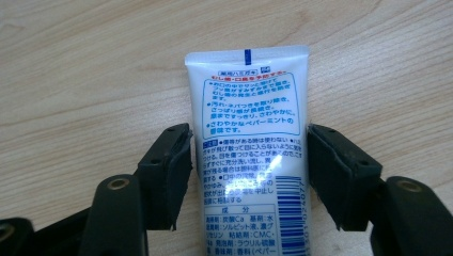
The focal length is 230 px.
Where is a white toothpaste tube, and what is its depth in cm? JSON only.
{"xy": [249, 82], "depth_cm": 10.7}
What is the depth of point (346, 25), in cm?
12.3
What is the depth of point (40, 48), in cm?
14.2
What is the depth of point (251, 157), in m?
0.087
